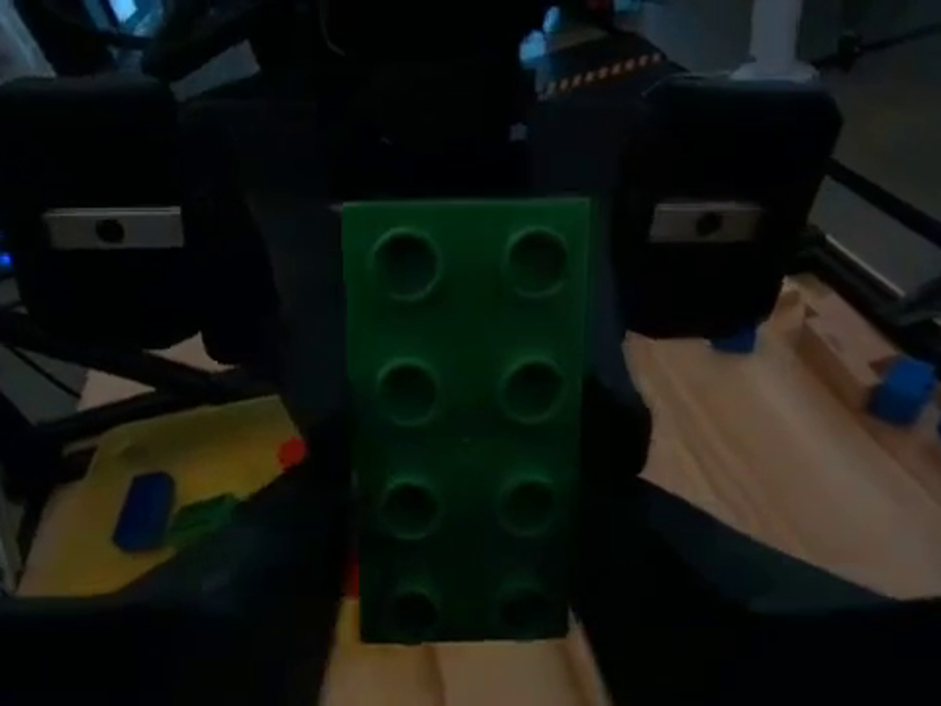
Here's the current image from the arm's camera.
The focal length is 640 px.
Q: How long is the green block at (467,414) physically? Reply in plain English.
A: Roughly 2.5 inches.
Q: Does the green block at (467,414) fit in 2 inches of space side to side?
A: Yes.
